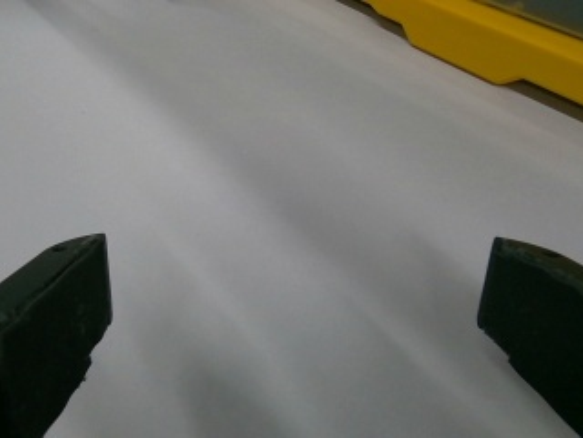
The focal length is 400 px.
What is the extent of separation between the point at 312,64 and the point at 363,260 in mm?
111

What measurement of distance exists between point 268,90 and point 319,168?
5.4 cm

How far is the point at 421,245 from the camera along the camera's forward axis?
142mm

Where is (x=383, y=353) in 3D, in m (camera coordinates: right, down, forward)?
(0.027, 0.040, 0.121)

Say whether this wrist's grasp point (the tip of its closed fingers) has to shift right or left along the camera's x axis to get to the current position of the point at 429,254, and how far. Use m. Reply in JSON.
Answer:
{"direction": "right", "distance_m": 0.049}

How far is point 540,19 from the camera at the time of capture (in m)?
0.18

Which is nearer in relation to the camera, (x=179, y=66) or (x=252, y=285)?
(x=252, y=285)

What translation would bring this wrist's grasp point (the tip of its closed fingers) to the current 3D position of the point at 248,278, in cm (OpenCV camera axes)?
(-1.3, 1.1, 2.0)

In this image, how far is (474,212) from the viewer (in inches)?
5.95

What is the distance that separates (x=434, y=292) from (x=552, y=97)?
0.12 metres

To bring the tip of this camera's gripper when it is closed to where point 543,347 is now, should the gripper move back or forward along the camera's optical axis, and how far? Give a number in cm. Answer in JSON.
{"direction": "back", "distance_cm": 3.2}

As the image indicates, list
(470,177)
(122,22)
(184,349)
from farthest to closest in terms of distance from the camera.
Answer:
(122,22), (470,177), (184,349)

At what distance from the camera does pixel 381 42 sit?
0.694ft

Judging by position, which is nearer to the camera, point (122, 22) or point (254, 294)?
point (254, 294)

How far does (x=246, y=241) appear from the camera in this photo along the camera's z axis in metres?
0.14

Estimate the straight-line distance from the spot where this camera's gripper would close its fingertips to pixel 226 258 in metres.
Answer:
0.03

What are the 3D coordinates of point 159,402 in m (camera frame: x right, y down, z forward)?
(-0.038, 0.053, 0.110)

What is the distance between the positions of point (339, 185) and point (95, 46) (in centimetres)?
16.0

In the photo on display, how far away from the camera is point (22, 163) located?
0.526ft

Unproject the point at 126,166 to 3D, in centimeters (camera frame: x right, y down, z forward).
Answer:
(-6.9, -2.2, 16.0)

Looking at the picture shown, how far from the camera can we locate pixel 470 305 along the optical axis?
0.428 feet

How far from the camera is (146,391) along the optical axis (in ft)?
0.37

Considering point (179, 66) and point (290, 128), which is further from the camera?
point (179, 66)

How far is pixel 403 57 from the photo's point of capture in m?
0.20

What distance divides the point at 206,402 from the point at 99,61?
0.18 m

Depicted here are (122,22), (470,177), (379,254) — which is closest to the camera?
(379,254)

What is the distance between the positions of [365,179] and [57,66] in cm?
17.2
